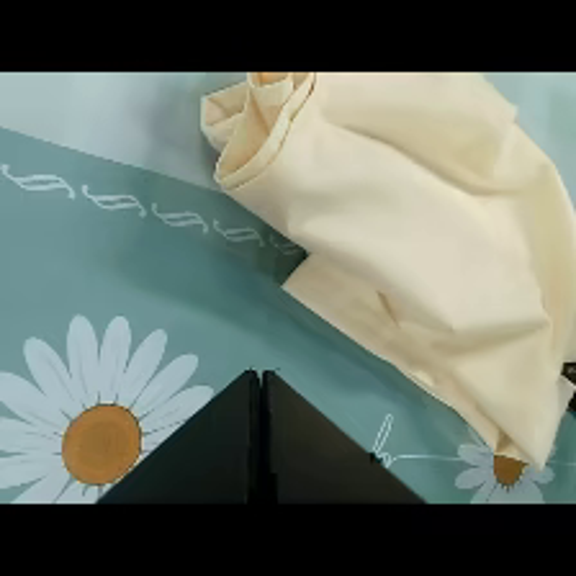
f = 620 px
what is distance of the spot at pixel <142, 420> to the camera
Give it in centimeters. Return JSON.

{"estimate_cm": 29.6}

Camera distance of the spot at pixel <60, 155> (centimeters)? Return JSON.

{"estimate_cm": 27.1}

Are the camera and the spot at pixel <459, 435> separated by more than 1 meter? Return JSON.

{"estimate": false}

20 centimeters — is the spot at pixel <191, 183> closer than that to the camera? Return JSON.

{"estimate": false}

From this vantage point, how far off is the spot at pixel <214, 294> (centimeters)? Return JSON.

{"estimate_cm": 31.6}

